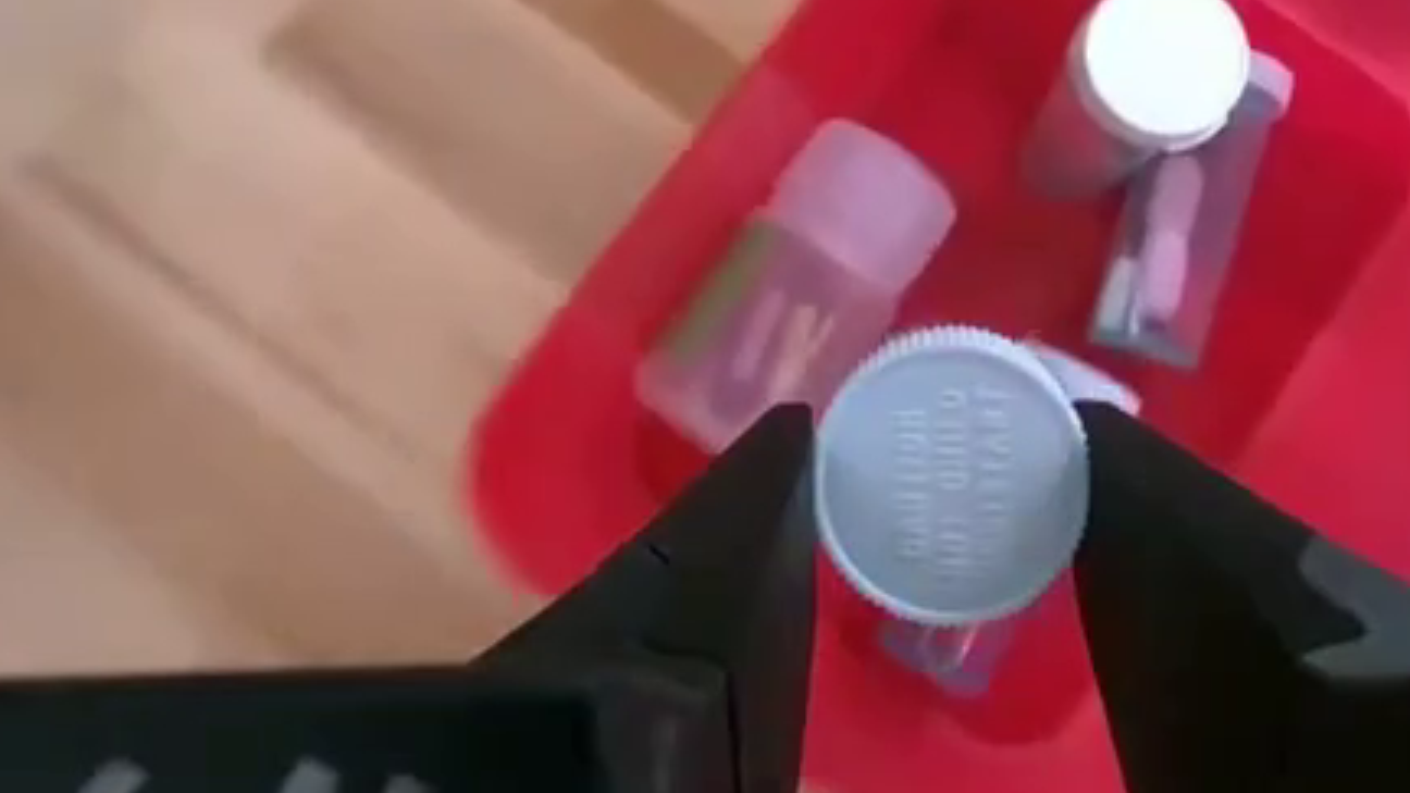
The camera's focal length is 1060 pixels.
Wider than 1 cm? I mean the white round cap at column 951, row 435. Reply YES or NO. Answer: YES
